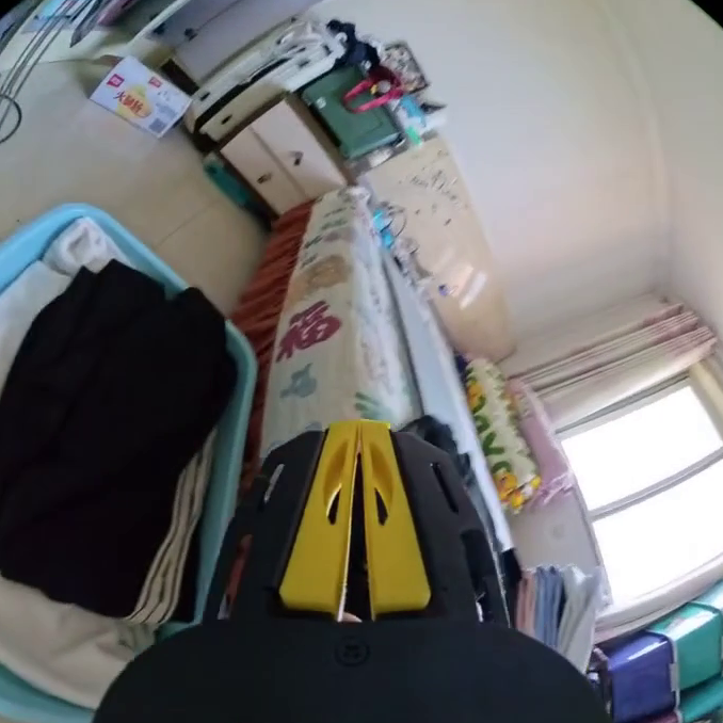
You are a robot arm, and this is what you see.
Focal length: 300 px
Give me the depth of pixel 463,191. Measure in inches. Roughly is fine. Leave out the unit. 69
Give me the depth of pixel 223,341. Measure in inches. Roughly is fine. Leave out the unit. 15
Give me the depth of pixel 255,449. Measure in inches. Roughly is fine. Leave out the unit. 15
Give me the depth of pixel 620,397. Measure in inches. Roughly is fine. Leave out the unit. 73
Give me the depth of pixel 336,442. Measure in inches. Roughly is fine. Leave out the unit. 4
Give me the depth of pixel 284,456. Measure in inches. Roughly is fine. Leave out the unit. 4
